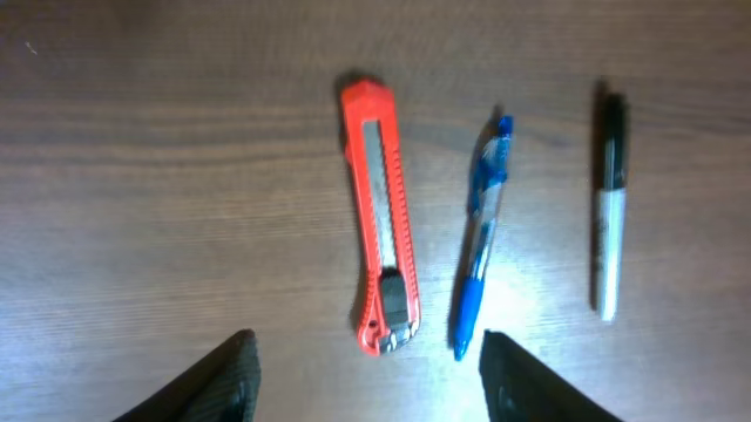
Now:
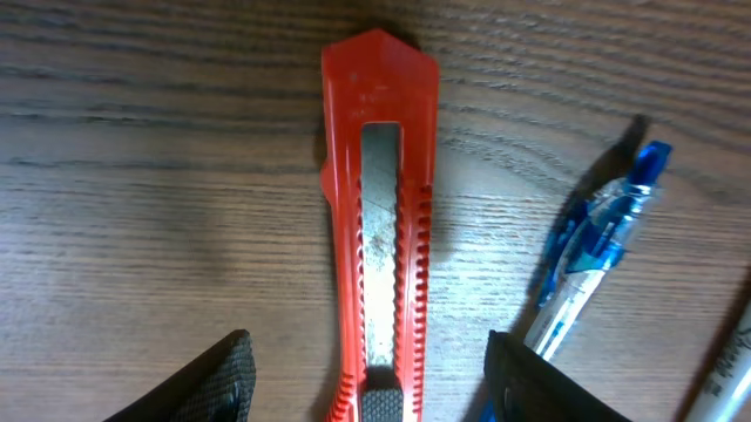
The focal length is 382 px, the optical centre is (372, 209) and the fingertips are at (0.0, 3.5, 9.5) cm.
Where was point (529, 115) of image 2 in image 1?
[441, 112]
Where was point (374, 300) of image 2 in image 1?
[380, 220]
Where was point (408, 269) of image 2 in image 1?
[395, 196]
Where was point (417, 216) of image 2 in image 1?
[394, 165]
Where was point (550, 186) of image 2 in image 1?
[461, 148]
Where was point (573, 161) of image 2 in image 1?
[469, 133]
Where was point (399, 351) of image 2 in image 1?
[398, 252]
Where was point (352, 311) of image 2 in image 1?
[368, 227]
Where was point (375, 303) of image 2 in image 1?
[380, 222]
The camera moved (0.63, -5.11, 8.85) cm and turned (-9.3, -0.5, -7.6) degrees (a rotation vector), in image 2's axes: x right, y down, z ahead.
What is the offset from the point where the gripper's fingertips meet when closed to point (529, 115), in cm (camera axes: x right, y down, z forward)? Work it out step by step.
Same point in image 1: (441, 112)
Lens distortion: small
With the camera's turn undone = (441, 112) rotated by (9.3, 0.5, 7.6) degrees = (466, 54)
Shift in x = 466 - 529 = -63 px
Pixels from centre = 466 - 372 = 94 px
Depth = (focal length · move right - pixels from centre · move ahead) / shift = (382 · 0.63 - 94 · 8.85) / (-63) = (240.66 - 831.9) / (-63) = -591.24 / (-63) = 9.4 cm
Right of the camera = (x - centre x) · depth / focal length = (529 - 372) · 9.4 / 382 = 3.9 cm
Down from the camera = (y - centre y) · depth / focal length = (115 - 209) · 9.4 / 382 = -2.3 cm
From the fingertips = (right, down, depth) - fingertips = (3.9, -2.3, 9.4) - (0.0, 3.5, 9.5) = (3.9, -5.8, -0.1) cm
Between the fingers? no
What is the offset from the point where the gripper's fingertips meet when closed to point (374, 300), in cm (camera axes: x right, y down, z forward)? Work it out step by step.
Same point in image 1: (380, 220)
Lens distortion: small
With the camera's turn undone = (380, 220) rotated by (9.3, 0.5, 7.6) degrees = (386, 159)
Shift in y = 159 - 300 = -141 px
Pixels from centre = 159 - 209 = -50 px
Depth = (focal length · move down - pixels from centre · move ahead) / shift = (382 · (-5.11) - (-50) · 8.85) / (-141) = (-1952.02 - (-442.5)) / (-141) = -1509.52 / (-141) = 10.7 cm
Right of the camera = (x - centre x) · depth / focal length = (374 - 372) · 10.7 / 382 = 0.1 cm
Down from the camera = (y - centre y) · depth / focal length = (300 - 209) · 10.7 / 382 = 2.5 cm
From the fingertips = (right, down, depth) - fingertips = (0.1, 2.5, 10.7) - (0.0, 3.5, 9.5) = (0.1, -1.0, 1.2) cm
Between the fingers? maybe
